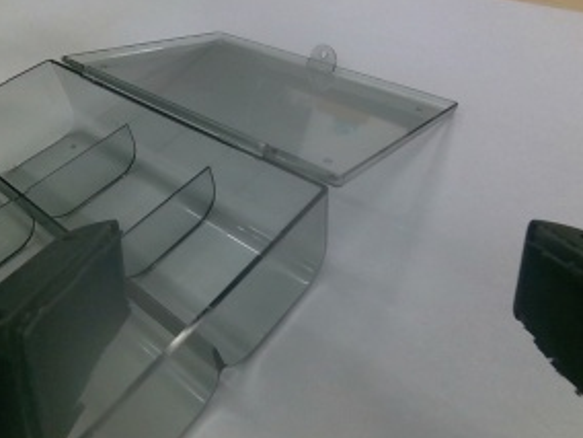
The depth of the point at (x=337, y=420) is 14.4 cm.
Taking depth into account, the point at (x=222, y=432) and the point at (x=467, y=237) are 12.1 cm apart.
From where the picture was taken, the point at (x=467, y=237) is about 18.7 cm away.
